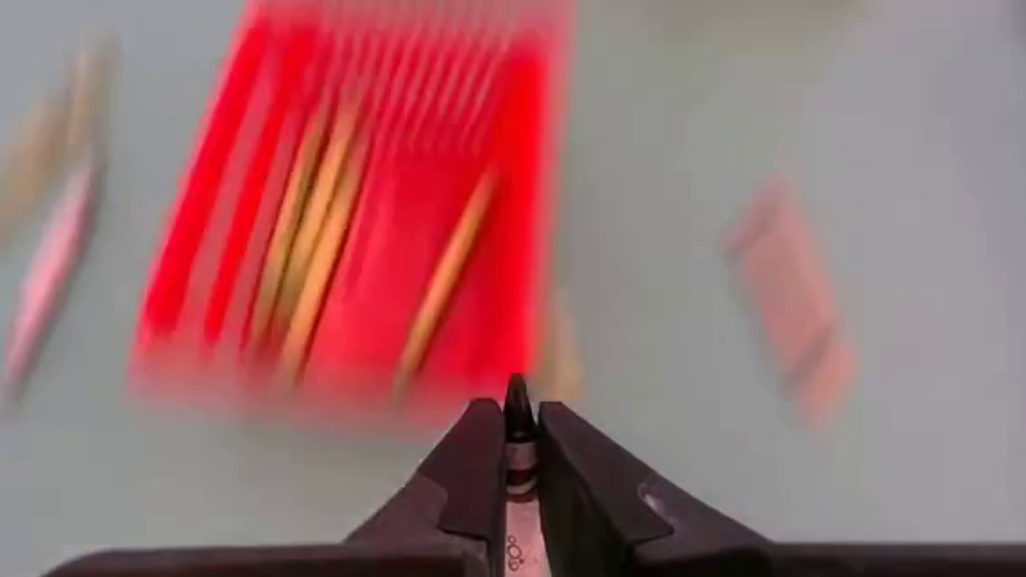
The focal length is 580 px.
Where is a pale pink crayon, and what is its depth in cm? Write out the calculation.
Pixel: (61, 242)
Edges: (4, 380), (96, 162)
Size in the image = √((96 − 4)² + (380 − 162)²) = 237 px
Physical size ≈ 10.2 cm
Distance from the camera = focal length × physical size / size in the image = 580 × 10.2 / 237 = 25.0 cm
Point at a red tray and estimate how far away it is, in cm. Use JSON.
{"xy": [455, 74], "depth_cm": 24.0}
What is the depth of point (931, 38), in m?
0.350
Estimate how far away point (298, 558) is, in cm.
3.5
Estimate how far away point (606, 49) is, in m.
0.334
